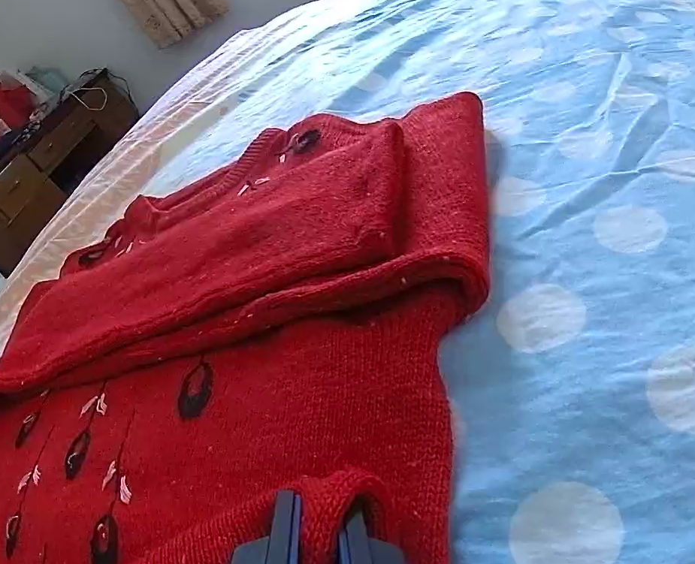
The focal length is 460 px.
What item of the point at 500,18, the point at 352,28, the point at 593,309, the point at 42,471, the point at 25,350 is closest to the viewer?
the point at 593,309

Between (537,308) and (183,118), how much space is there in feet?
1.991

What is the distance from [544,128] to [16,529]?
0.359m

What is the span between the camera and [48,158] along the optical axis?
5.487ft

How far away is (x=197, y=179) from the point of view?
0.407 metres

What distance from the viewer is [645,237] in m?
0.148

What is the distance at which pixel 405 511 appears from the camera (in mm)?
110

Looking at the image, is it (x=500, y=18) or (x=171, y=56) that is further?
(x=171, y=56)

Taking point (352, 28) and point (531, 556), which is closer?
point (531, 556)

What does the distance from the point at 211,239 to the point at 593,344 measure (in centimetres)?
19.7

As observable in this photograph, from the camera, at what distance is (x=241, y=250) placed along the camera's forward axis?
223mm

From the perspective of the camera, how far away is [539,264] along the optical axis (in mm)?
162

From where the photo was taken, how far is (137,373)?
0.703 feet

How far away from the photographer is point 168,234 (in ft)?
0.967

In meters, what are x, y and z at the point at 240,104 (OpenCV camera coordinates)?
(-0.126, -0.225, 0.537)

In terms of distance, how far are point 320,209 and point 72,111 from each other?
221.0 cm

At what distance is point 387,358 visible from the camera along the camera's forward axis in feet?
0.487

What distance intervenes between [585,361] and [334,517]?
0.287ft

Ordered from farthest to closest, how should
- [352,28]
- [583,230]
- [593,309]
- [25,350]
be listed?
[352,28] → [25,350] → [583,230] → [593,309]

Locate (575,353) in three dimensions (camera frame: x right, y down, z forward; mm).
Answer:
(70, 19, 130)

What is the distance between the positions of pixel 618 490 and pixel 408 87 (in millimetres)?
319

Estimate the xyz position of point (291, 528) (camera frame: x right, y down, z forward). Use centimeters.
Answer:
(-1.2, 5.2, 8.8)

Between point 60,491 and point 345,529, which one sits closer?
point 345,529
